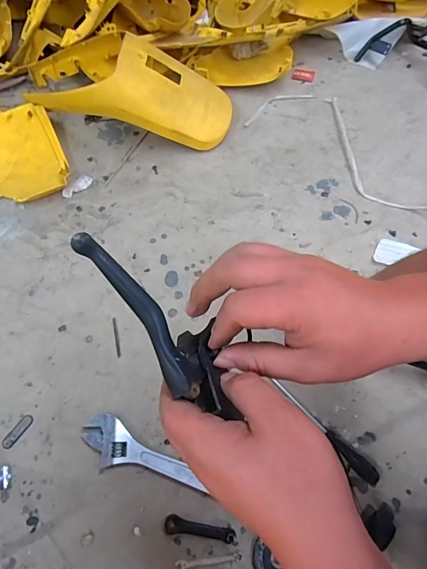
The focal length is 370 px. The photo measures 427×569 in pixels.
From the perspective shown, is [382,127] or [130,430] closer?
[130,430]

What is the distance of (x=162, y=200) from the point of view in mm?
983

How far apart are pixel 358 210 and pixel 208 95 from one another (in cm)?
53.4

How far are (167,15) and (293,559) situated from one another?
1.613 metres

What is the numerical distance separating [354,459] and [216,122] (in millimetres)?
905

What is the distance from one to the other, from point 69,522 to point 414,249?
0.946 m

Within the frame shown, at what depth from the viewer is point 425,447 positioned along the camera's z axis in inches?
28.20

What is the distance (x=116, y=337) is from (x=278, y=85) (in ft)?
3.119

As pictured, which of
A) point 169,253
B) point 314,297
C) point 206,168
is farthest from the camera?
point 206,168

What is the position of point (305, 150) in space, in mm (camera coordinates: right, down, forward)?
(267, -388, 1072)

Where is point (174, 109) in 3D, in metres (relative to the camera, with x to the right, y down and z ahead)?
(-0.106, -0.475, 0.998)

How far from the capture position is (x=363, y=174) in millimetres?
1028

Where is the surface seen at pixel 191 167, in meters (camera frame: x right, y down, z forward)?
(-0.061, -0.326, 1.028)

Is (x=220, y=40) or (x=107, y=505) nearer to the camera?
(x=107, y=505)

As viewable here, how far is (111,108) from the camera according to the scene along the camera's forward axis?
3.160 ft

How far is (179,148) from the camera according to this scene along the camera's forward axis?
106.5cm

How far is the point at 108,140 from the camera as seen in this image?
1.091m

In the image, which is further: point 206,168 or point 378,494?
point 206,168

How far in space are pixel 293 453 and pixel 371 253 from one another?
2.653ft

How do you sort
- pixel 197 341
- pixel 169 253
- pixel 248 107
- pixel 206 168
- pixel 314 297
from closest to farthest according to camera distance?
pixel 314 297, pixel 197 341, pixel 169 253, pixel 206 168, pixel 248 107

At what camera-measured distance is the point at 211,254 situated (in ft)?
3.008

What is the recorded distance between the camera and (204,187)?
0.994 meters

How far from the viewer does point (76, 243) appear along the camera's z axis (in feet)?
0.783
